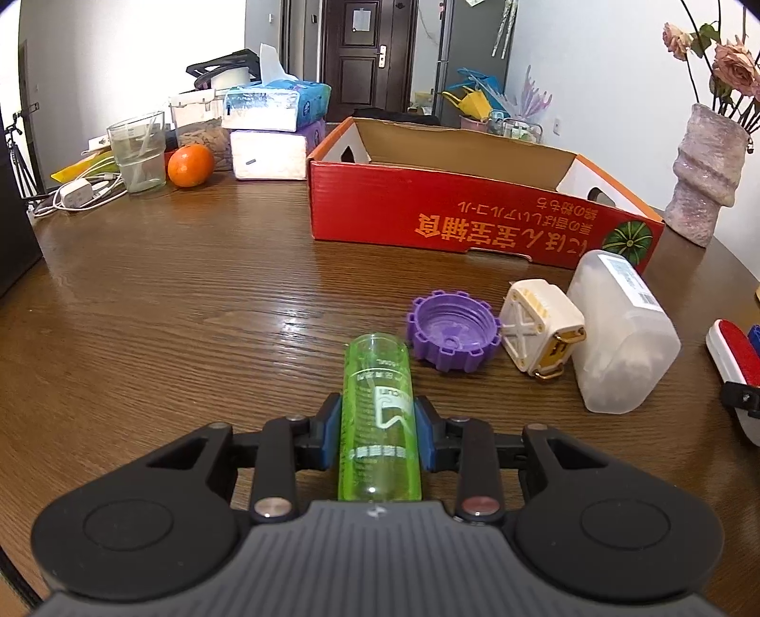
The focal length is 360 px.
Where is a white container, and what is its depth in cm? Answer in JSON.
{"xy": [631, 343], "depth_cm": 14.6}
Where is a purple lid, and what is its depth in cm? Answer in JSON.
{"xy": [452, 331], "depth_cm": 20.3}
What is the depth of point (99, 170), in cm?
43.4
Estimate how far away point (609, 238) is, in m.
0.27
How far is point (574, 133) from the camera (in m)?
1.34
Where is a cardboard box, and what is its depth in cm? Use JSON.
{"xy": [384, 182], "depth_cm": 25.6}
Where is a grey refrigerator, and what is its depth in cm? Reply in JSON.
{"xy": [470, 37], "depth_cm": 211.8}
